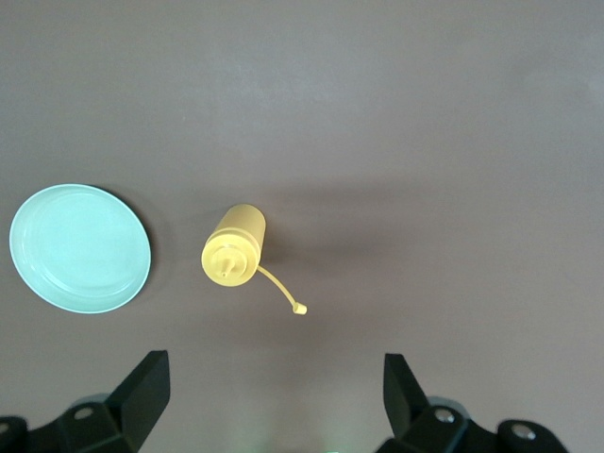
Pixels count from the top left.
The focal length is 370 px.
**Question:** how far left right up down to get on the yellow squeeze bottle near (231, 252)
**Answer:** Left: 6.5 cm / up: 0.7 cm

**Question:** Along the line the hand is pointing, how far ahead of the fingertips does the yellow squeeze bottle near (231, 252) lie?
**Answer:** 23.0 cm

